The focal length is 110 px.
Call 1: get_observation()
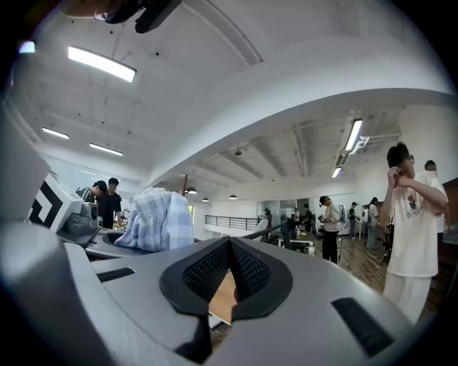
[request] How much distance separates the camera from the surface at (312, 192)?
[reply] ~527 cm
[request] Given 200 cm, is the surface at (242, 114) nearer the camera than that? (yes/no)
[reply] Yes
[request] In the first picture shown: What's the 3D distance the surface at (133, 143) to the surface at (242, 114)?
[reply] ~466 cm
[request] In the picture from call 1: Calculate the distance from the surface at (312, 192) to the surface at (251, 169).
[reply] ~381 cm
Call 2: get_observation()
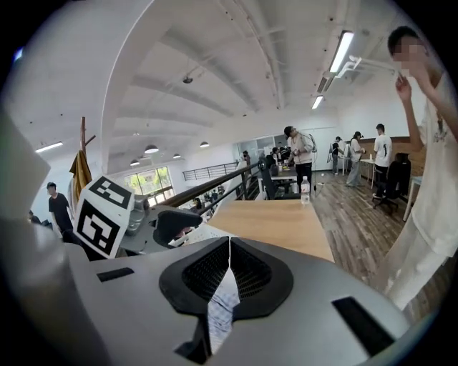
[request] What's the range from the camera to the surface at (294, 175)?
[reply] ~185 cm
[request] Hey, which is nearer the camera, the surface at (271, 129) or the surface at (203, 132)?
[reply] The surface at (271, 129)
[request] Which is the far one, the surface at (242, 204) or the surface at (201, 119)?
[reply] The surface at (201, 119)
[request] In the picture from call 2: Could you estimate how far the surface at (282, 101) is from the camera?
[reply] ~369 cm
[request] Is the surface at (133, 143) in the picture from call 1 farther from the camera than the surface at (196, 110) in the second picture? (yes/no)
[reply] No
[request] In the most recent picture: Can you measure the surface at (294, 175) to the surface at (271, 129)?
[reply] ~459 cm
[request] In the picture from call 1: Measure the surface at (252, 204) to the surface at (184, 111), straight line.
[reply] ~635 cm
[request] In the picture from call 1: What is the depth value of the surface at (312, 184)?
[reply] ~532 cm
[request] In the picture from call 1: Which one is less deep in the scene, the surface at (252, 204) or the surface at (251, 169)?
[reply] The surface at (251, 169)
